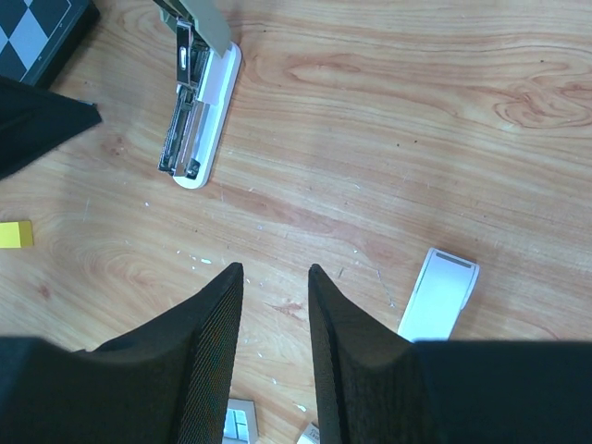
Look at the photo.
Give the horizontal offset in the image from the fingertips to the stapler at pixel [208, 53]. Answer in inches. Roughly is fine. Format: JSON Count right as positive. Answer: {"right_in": -2}
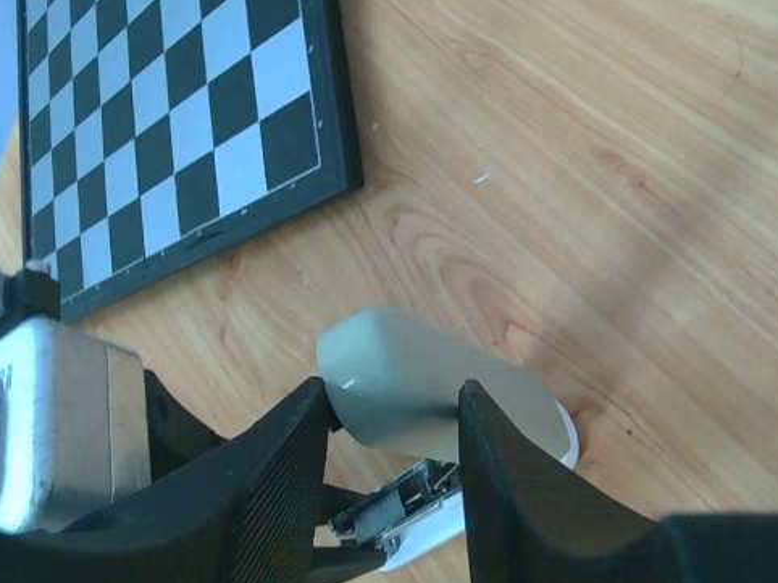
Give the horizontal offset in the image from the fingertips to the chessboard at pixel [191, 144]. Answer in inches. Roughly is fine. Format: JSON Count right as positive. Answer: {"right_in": -4}
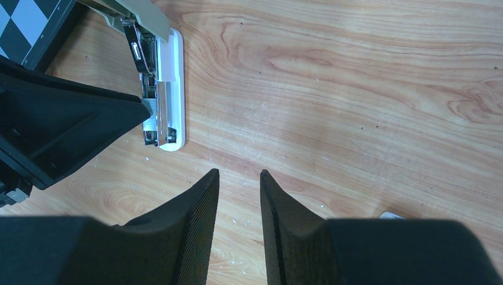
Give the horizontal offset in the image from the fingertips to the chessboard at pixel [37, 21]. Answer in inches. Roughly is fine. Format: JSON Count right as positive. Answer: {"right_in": -8}
